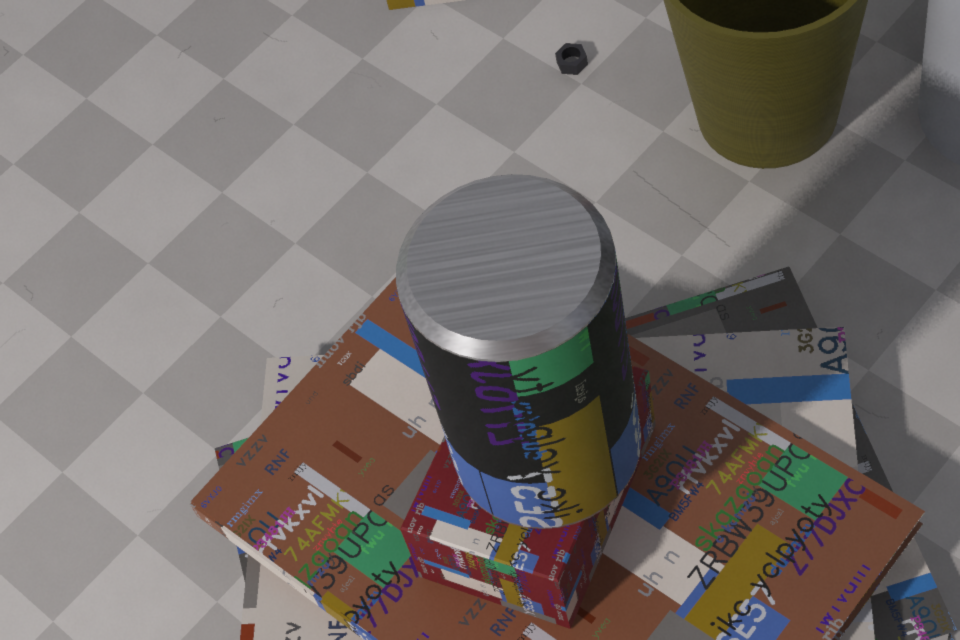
Q: Let me check the distance from the can at (x=524, y=347) to the nut at (x=571, y=52). Tell me briefly.
A: About 13.3 in.
Q: Which is at less depth: the can at (x=524, y=347) or the nut at (x=571, y=52)? Tell me briefly.
A: Closer: the can
Q: Looking at this photo, what's the depth of the spot at (x=363, y=611)? Tell me briefly.
A: It's 26.3 in away.
Q: What's the camera-distance offset of the spot at (x=714, y=142) beyond the spot at (x=830, y=485)? Tell me briefly.
A: The spot at (x=714, y=142) is 4.9 in farther back.
